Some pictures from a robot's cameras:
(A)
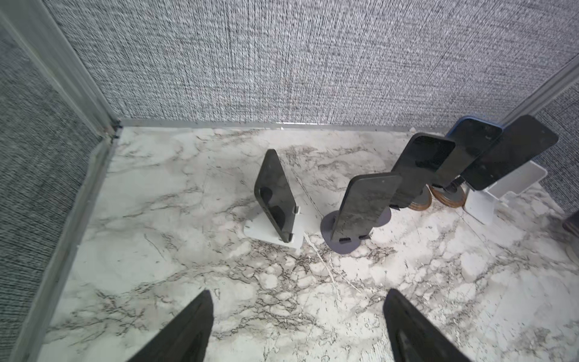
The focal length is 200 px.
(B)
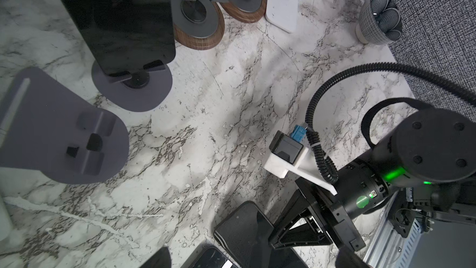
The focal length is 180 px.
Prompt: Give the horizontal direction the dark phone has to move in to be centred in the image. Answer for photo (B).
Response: Right

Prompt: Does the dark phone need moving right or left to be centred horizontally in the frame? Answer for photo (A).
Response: Left

